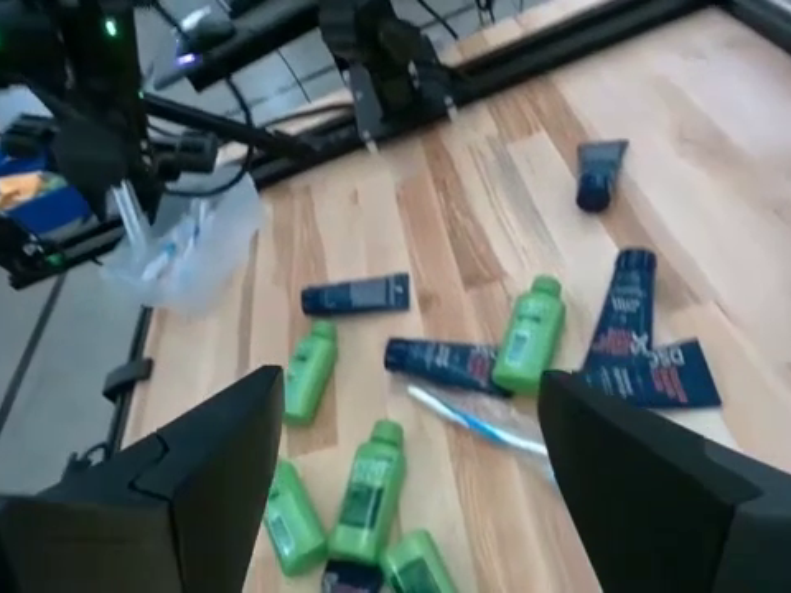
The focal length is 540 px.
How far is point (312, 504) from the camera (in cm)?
39.9
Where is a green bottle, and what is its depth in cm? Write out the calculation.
Location: (366, 511)
Opposite edges: (352, 559), (394, 422)
Size in pixels = sqrt((394 - 352)**2 + (559 - 422)**2) = 143 px
True size ~ 10.1 cm
Distance = focal length * true size / size in pixels = 540 * 10.1 / 143 = 38.1 cm
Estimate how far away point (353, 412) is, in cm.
44.8
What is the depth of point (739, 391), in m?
0.344
